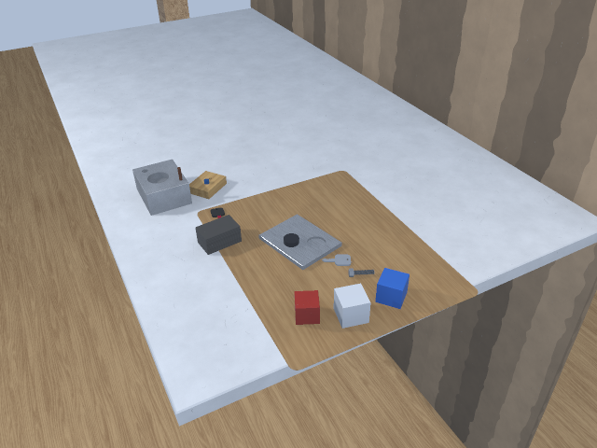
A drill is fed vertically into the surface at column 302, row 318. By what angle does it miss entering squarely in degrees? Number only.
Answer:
90
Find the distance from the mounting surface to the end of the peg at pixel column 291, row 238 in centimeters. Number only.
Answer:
1
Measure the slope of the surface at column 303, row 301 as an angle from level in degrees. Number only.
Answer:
0
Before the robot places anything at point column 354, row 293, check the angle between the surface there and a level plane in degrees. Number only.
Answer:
0
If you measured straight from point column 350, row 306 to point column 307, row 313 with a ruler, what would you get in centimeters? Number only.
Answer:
6
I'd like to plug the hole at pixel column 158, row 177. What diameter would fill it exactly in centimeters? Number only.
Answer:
4
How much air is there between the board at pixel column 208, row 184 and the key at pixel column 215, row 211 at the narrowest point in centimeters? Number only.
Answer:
4
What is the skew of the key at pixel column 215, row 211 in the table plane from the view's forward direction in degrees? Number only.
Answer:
17
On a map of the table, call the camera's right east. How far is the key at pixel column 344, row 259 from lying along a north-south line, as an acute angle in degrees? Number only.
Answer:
88
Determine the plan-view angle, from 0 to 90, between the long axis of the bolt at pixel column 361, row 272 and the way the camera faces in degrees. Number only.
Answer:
88
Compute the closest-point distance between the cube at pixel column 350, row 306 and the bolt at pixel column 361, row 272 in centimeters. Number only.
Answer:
6
